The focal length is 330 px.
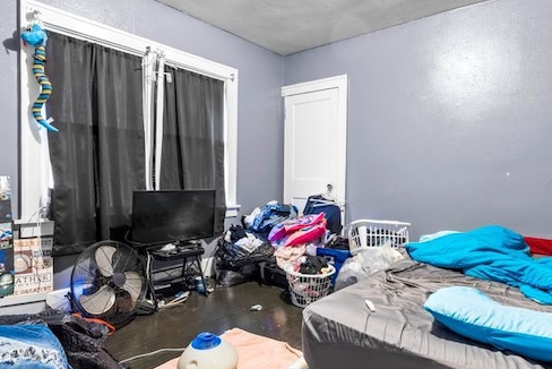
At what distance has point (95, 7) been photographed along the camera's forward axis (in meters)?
2.74

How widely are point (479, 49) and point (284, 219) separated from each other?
2451mm

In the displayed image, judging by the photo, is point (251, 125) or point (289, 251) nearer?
point (289, 251)

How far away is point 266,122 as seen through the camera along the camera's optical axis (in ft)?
13.5

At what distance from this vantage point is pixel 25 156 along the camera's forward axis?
8.11 ft

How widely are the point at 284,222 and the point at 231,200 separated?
736mm

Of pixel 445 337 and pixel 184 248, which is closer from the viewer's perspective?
pixel 445 337

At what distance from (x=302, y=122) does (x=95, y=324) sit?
2919mm

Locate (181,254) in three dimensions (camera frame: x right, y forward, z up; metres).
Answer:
(-0.79, 2.90, -0.59)

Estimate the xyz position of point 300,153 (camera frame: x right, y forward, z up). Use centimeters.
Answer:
(31, 408, 38)

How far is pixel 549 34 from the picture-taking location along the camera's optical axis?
245 cm

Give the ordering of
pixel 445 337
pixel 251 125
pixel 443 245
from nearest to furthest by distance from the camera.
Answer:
pixel 445 337, pixel 443 245, pixel 251 125

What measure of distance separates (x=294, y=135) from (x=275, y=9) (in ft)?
4.79

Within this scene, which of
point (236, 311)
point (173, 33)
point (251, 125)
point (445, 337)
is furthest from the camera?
point (251, 125)

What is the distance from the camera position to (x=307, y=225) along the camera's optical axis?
3186 millimetres

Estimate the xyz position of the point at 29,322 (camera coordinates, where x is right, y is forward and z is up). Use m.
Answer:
(-1.11, 1.61, -0.63)

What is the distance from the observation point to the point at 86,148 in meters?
2.71

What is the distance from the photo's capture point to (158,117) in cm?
314

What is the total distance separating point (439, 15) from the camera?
3.00 metres

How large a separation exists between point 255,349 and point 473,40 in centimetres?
306

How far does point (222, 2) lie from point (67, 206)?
2.13 m

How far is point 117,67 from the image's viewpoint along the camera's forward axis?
112 inches
